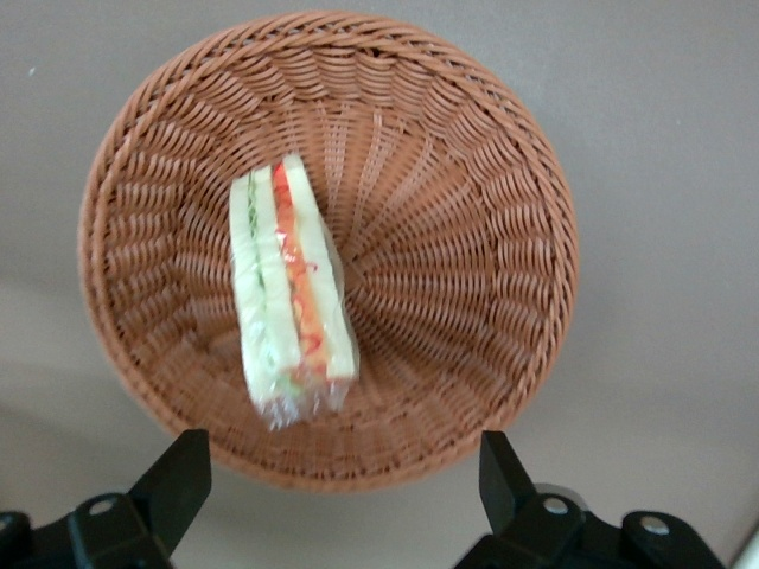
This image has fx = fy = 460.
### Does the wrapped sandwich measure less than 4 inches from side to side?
Yes

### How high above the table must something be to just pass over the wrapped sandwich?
Roughly 5.2 inches

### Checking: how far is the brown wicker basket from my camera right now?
Roughly 11.9 inches

